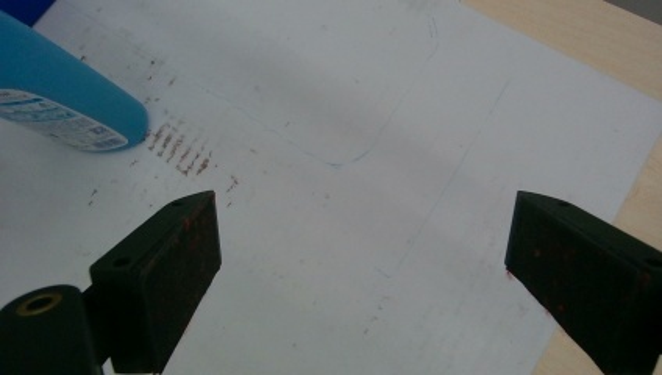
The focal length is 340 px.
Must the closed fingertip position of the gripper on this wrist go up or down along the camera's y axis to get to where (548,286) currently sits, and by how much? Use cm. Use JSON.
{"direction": "down", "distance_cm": 1.7}

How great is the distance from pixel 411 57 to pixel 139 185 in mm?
270

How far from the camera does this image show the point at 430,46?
313 millimetres

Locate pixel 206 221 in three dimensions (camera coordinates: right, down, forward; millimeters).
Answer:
(-31, 9, 86)

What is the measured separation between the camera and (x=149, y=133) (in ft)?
1.011

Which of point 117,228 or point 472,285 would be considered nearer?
point 472,285

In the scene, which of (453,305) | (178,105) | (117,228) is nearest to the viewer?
(453,305)

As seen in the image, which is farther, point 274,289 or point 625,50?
point 625,50

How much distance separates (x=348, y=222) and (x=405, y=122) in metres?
0.100

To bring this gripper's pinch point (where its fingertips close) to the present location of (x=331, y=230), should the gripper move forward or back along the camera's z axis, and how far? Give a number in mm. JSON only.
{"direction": "forward", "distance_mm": 166}

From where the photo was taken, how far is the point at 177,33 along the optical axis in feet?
1.083

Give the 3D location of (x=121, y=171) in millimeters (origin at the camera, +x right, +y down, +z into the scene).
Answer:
(-186, -15, 301)

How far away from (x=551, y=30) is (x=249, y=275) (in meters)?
0.347

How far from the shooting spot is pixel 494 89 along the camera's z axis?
29.9 centimetres

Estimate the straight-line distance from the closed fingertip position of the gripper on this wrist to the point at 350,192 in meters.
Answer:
0.173

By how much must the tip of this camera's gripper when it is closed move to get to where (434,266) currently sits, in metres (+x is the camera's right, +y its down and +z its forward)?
(0.074, 0.056, 0.155)

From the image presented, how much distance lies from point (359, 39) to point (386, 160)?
121mm

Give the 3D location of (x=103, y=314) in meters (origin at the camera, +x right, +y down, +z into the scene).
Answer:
(-0.042, 0.023, 0.062)

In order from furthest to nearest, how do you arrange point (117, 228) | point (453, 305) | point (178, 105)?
1. point (178, 105)
2. point (117, 228)
3. point (453, 305)

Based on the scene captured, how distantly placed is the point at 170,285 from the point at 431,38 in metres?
0.319

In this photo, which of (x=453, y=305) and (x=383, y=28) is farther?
(x=383, y=28)

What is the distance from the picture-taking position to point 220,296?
0.892 ft

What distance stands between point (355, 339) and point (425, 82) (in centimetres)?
22.6

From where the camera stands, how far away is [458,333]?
0.835 feet

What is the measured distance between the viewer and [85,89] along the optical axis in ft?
0.824

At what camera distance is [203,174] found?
0.297m

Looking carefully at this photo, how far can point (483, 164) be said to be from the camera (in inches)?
11.17
